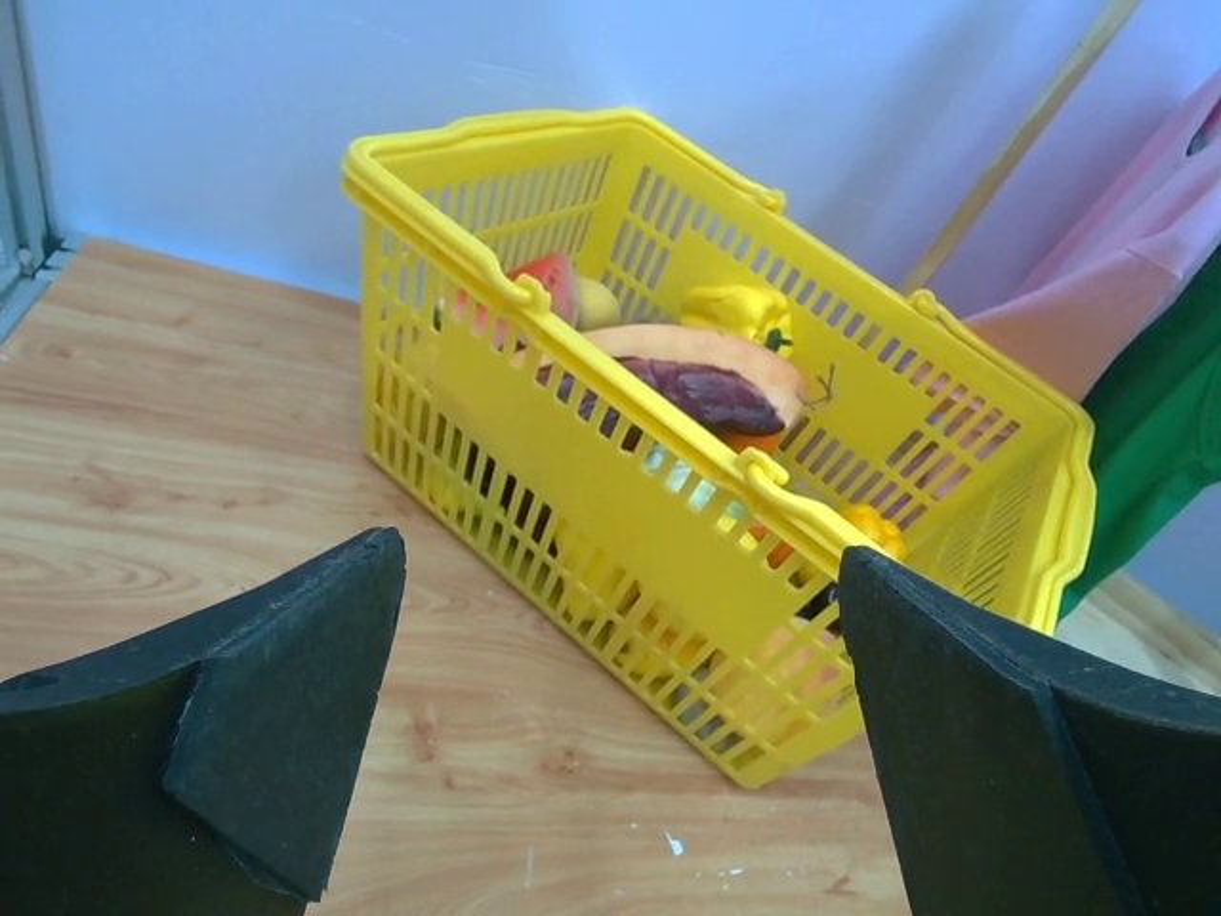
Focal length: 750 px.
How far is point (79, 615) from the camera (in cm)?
42.3
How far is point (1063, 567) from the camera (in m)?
0.38
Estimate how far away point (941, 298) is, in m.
0.74
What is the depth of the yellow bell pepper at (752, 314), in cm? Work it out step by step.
True span: about 9.0 cm
Edges: (686, 294), (792, 326)
Apparent span = sqrt((792 - 686)^2 + (326 - 294)^2) = 111 px
Depth = focal length * true span / apparent span = 750 * 9.0 / 111 = 60.8 cm
